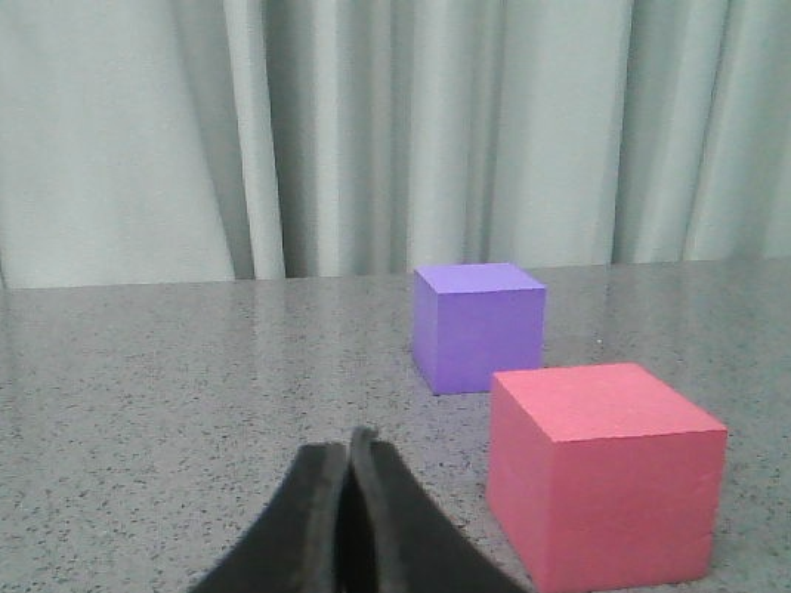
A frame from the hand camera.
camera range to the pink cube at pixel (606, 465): 23.5 cm
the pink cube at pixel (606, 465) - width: 8.5 cm
